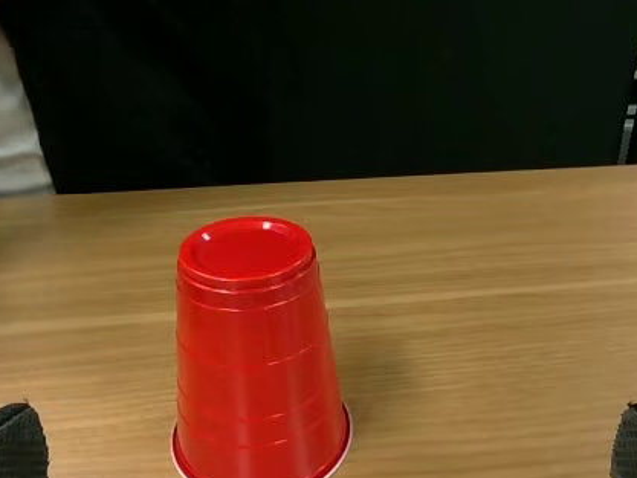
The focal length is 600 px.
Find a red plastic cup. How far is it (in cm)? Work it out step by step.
Pixel: (263, 432)
Edges: (179, 361), (333, 361)
Apparent span = 333 - 179 = 154 px
True span ≈ 7.3 cm
Depth = focal length · true span / apparent span = 600 · 7.3 / 154 = 28.4 cm
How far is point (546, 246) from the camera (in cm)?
49.8
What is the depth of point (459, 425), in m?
0.323
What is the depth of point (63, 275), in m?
0.472
